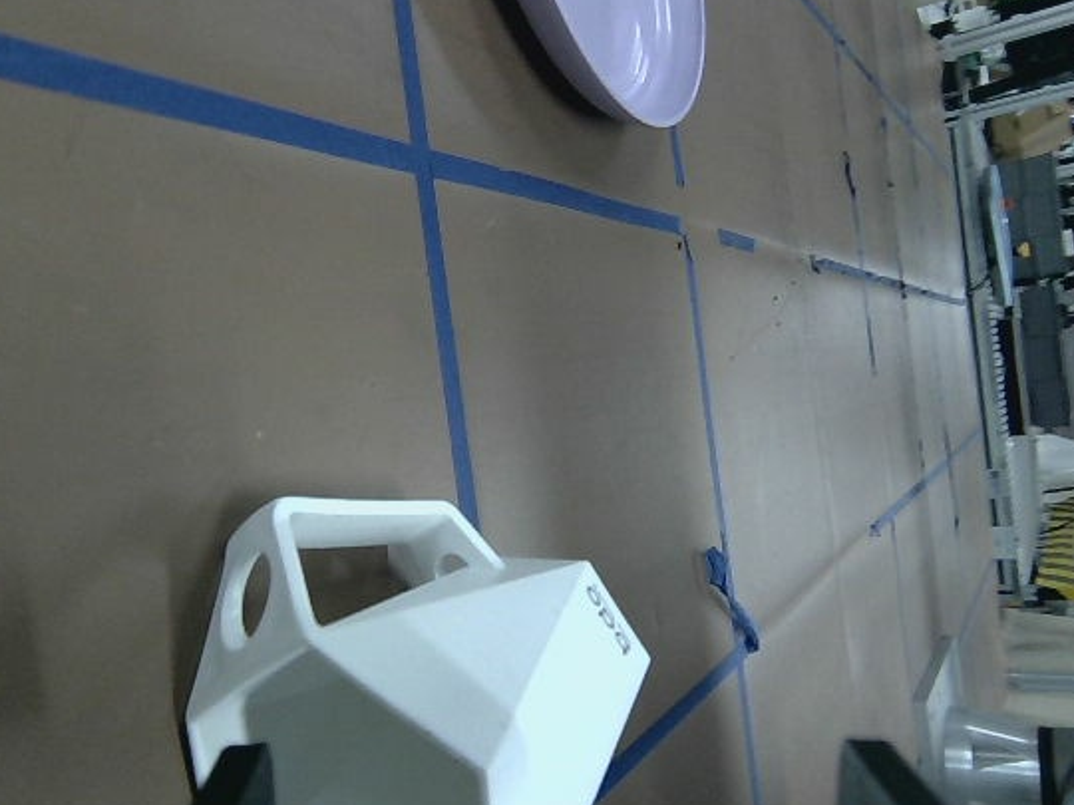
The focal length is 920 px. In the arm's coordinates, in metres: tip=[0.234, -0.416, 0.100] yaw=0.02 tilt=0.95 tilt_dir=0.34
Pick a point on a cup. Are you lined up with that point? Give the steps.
Cup: pixel (424, 728)
Spot straight below the gripper: (434, 736)
Error right in the image ≈ 0.000 m
Error up in the image ≈ 0.002 m
Image right, in the arm's axes = (cos(yaw), sin(yaw)) = (cos(0.02), sin(0.02)) = (1.000, 0.020)
Image up, in the arm's axes = (-sin(yaw), cos(yaw)) = (-0.020, 1.000)
Move = error right · image right + error up · image up = 0.000 · (1.000, 0.020) + 0.002 · (-0.020, 1.000) = (0.000, 0.002) m
Goal = tip + move = (0.234, -0.416) + (0.000, 0.002) = (0.234, -0.414) m
Length of the move = √(0.000² + 0.002²) = 0.002 m
Lined up (within 0.02 m)? 0.002 < 0.02, so yes
